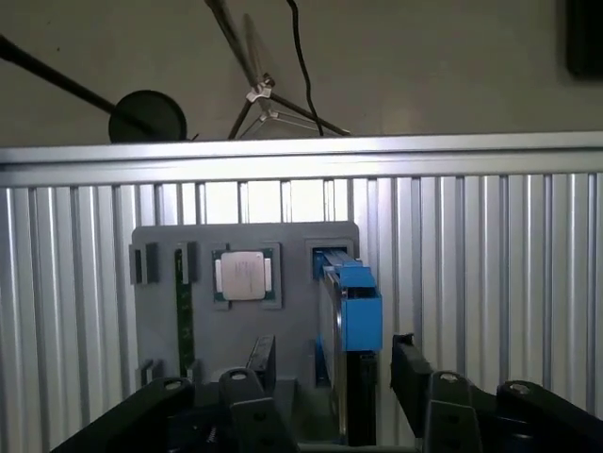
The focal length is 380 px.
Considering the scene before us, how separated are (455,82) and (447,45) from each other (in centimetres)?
11.9

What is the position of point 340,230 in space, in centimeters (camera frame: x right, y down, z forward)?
(3.5, -0.1, 33.2)

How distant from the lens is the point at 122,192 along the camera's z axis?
34.2cm

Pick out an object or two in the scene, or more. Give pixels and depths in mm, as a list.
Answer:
- disk (358, 316): 184 mm

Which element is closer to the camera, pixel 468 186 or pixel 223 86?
pixel 468 186

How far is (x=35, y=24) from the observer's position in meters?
1.150

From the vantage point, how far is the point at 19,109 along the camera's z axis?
115.1 centimetres

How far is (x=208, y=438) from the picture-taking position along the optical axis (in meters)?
0.105

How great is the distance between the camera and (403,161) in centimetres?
33.9

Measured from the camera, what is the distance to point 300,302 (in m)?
0.330

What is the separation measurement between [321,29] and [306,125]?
13.19 inches

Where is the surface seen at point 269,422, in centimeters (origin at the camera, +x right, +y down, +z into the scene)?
(-0.7, 4.5, 8.8)

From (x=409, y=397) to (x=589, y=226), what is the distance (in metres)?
0.315

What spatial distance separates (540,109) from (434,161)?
105.2cm

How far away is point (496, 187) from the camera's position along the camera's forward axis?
338mm

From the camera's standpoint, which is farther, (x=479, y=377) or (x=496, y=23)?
(x=496, y=23)

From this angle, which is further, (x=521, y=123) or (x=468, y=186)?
(x=521, y=123)

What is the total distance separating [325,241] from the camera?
32.6 cm
